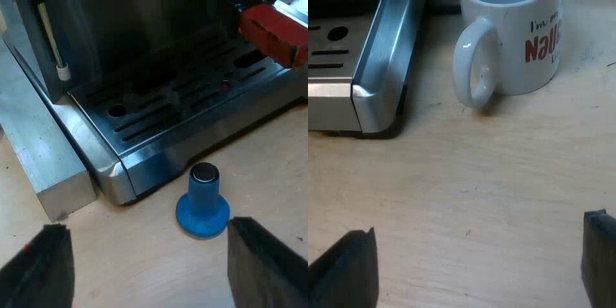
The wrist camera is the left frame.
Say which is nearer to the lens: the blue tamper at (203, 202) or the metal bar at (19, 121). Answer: The blue tamper is closest.
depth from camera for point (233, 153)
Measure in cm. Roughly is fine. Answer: Roughly 42 cm from the viewpoint.
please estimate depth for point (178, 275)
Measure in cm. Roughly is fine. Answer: Roughly 34 cm.
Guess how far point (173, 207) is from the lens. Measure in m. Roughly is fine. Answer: 0.39 m or so.
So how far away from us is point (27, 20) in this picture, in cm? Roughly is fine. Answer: Looks like 36 cm.
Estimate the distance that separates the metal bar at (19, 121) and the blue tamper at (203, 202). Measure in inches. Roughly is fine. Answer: Roughly 8 in in a straight line.
